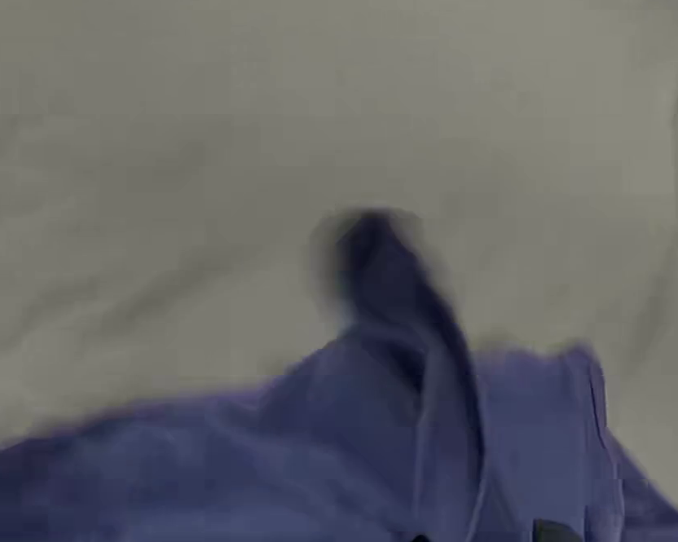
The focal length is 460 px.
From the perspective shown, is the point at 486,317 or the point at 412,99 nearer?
the point at 486,317

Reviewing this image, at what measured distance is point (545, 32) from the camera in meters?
0.447

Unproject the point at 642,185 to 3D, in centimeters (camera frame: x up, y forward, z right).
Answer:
(7.8, 32.0, 24.2)

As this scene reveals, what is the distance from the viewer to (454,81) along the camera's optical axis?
362 mm

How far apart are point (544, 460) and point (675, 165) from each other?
364mm

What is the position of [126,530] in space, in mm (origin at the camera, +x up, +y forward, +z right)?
(-83, 137, -79)

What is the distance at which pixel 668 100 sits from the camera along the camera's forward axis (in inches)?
16.25

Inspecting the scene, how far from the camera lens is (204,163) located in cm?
28.8

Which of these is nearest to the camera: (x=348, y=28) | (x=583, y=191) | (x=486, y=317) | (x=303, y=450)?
(x=303, y=450)

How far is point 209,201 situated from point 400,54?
21.7 cm

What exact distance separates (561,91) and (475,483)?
0.381 meters

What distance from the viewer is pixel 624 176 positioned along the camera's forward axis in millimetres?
323

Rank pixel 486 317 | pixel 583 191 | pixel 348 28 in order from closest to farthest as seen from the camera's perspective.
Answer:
1. pixel 486 317
2. pixel 583 191
3. pixel 348 28

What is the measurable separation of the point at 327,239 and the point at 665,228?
10.16 inches

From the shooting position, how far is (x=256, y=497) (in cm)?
14.5

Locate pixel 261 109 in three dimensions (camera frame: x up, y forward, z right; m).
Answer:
(0.112, 0.320, -0.059)

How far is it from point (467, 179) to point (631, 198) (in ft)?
0.461

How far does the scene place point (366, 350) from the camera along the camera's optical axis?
17.7 cm

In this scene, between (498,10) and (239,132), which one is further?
(498,10)

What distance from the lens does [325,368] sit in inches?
7.30

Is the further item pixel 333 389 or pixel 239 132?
pixel 239 132

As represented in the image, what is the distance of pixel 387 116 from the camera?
32.6 centimetres

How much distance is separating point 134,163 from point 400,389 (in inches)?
9.04
